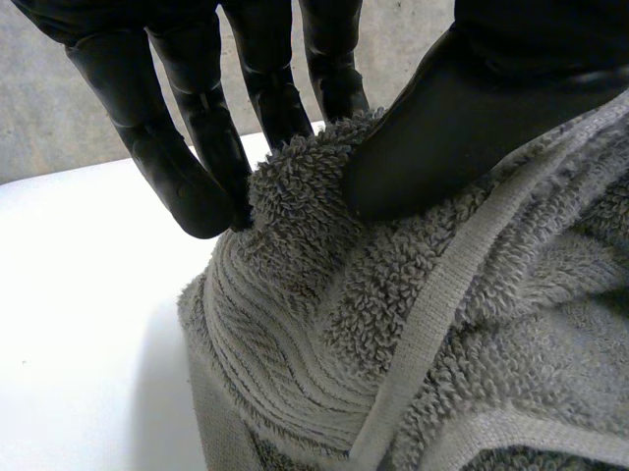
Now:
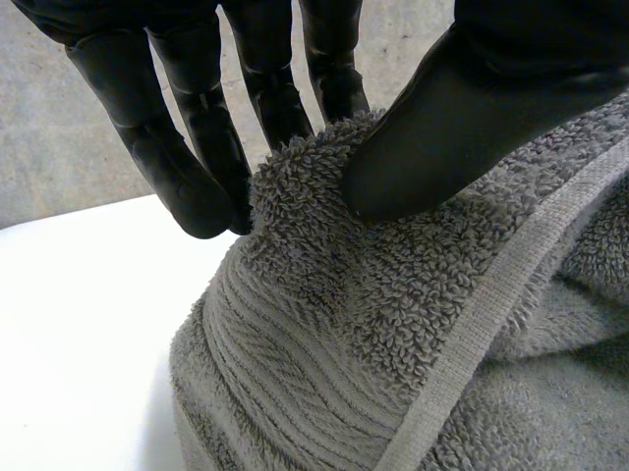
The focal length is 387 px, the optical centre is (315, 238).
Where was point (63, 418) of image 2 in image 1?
[62, 356]
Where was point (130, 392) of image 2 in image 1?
[131, 332]
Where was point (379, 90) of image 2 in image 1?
[392, 49]
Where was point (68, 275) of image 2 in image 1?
[68, 226]
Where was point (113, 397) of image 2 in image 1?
[114, 337]
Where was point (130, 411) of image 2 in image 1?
[131, 350]
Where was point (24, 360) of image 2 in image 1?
[22, 302]
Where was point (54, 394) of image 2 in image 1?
[53, 334]
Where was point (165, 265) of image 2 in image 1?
[168, 217]
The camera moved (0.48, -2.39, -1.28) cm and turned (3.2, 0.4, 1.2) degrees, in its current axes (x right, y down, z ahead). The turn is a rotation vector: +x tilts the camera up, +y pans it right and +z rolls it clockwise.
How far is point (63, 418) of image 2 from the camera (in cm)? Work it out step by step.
Same point in image 1: (62, 356)
Lens distortion: small
With the camera's turn undone = (62, 356) rotated by (-3.2, -0.4, -1.2) degrees = (56, 386)
Disparity in y = 386 - 418 = -32 px
Pixels from centre = 386 - 238 = 148 px
Depth = (focal length · move down - pixels from centre · move ahead) / disparity = (387 · (-2.39) - 148 · (-1.28)) / (-32) = (-924.93 - (-189.44)) / (-32) = -735.49 / (-32) = 23.0 cm
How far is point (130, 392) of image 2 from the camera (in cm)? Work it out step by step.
Same point in image 1: (131, 332)
Lens distortion: small
With the camera's turn undone = (131, 332) rotated by (-3.2, -0.4, -1.2) degrees = (127, 360)
Disparity in y = 360 - 392 = -32 px
Pixels from centre = 360 - 238 = 122 px
Depth = (focal length · move down - pixels from centre · move ahead) / disparity = (387 · (-2.39) - 122 · (-1.28)) / (-32) = (-924.93 - (-156.16)) / (-32) = -768.77 / (-32) = 24.0 cm
